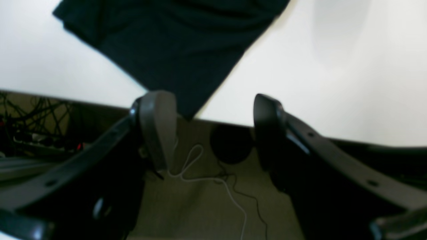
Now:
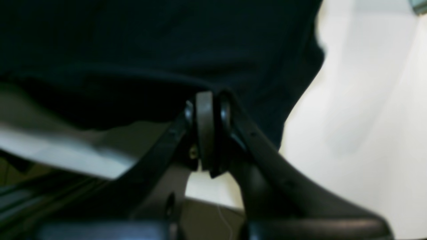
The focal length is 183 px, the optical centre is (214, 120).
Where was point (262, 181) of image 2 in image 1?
on the gripper
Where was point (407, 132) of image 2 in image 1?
[389, 45]
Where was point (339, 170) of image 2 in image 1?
[331, 84]
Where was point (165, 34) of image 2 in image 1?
out of view
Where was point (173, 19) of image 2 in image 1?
out of view
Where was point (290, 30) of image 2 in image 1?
out of view
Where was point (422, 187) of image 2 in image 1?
[414, 95]
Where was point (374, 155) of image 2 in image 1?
[362, 68]
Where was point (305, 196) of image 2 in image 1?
on the gripper
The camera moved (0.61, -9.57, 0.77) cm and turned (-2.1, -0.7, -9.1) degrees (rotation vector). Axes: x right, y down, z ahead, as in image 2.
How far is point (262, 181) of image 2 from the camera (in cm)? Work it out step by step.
Match in image 1: it moves with the camera, so can't triangulate
Depth ~ 6.3 cm
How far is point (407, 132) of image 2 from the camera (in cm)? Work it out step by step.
Match in image 1: (389, 45)
Lens distortion: small
Without the rotation = (389, 45) rotated by (2.1, 0.7, 9.1) degrees = (406, 66)
Shift in y = 66 - 132 = -66 px
Pixels from centre = 66 - 120 = -54 px
Depth = (focal length * move down - pixels from centre * move ahead) / shift = (183 * (-9.57) - (-54) * 0.77) / (-66) = (-1751.31 - (-41.58)) / (-66) = -1709.73 / (-66) = 25.9 cm
